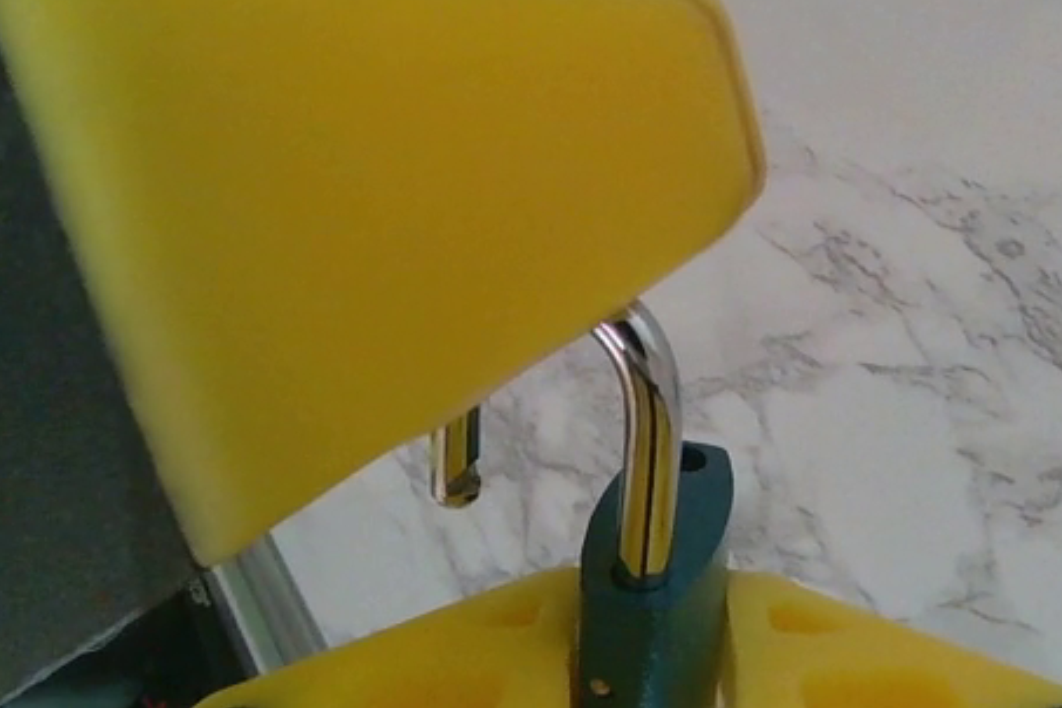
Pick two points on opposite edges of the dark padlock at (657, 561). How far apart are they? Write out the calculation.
Physical span ≈ 1.3 cm
Edge pixels: (581, 557), (726, 566)
Span in pixels = √((726 - 581)² + (566 - 557)²) = 145 px
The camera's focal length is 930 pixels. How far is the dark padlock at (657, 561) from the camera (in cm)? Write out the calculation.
Distance = focal length · physical span / span in pixels = 930 · 1.3 / 145 = 8.3 cm
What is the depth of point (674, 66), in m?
0.054
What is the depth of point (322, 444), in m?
0.049
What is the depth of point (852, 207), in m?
0.218
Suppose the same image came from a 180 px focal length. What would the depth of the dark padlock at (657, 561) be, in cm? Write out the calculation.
Distance = focal length · physical span / span in pixels = 180 · 1.3 / 145 = 1.6 cm
